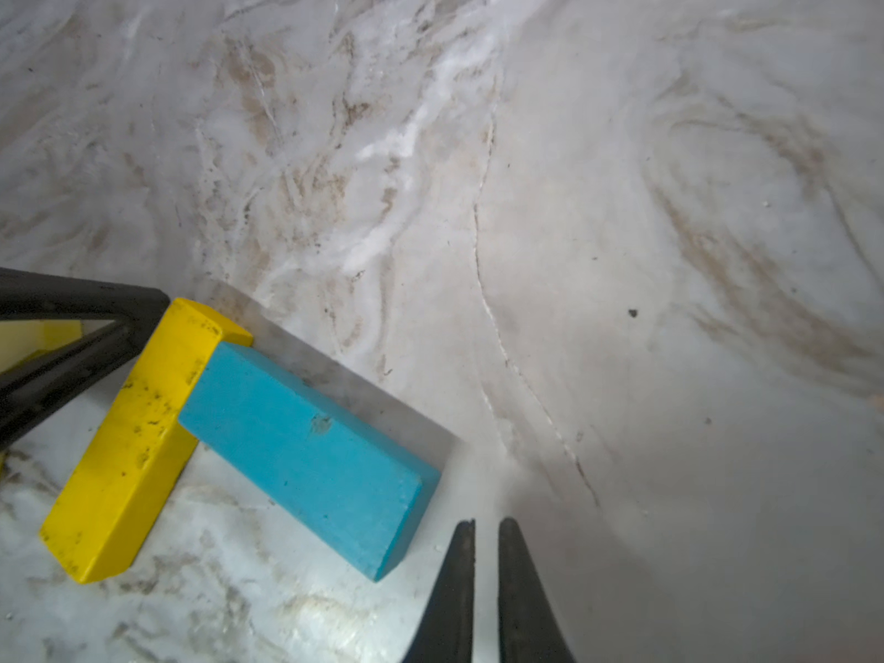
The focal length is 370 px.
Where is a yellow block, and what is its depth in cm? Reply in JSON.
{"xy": [117, 489], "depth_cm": 12.7}
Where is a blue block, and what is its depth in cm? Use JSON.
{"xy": [346, 479], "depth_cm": 10.9}
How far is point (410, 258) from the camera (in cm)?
13.7
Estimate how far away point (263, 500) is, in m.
0.129
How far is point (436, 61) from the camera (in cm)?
15.5
